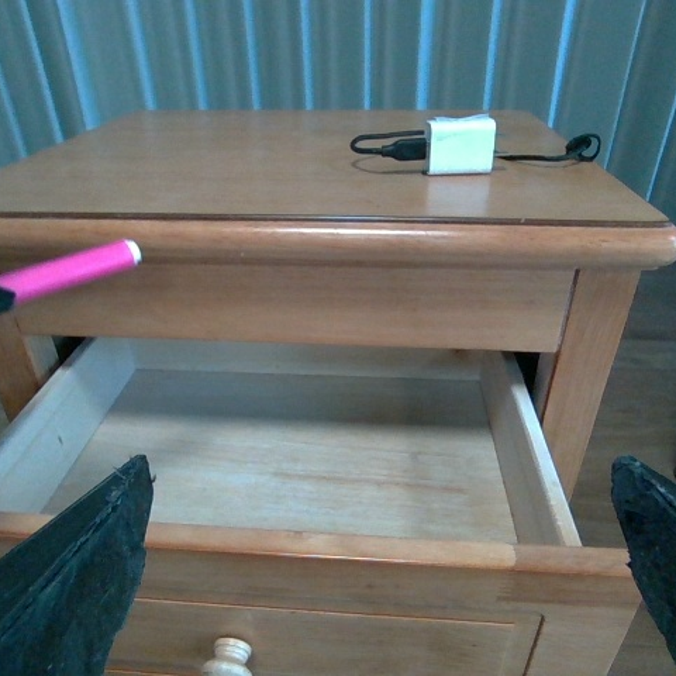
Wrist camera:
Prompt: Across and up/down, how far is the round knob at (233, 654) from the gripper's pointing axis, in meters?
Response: left by 0.055 meters and down by 0.202 meters

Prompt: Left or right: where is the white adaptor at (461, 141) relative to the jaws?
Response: right

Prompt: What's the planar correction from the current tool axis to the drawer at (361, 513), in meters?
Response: right by 0.016 meters and down by 0.234 meters

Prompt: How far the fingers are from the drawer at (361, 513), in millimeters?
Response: 315 millimeters

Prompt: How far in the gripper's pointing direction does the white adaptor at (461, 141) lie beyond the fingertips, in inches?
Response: 13.5 inches

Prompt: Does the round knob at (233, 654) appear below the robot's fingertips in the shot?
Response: yes

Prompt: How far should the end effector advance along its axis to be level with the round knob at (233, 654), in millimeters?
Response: 86 millimeters

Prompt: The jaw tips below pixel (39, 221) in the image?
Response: yes

